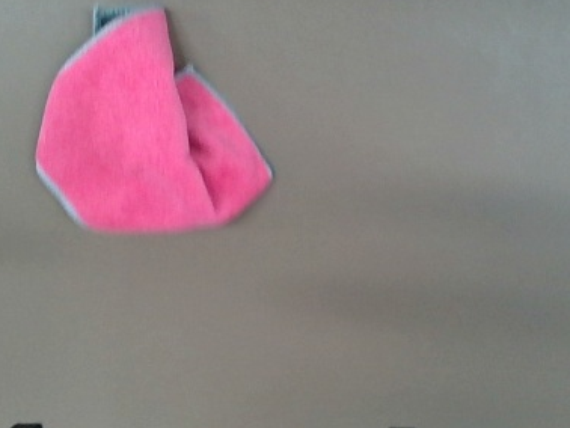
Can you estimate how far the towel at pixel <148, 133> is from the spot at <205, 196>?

Looks like 0.069 m.

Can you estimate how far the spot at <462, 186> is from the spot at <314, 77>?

Looks like 0.161 m.

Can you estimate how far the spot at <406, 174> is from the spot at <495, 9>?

Looks like 0.150 m.

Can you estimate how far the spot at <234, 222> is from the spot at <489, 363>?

Looks like 0.283 m.

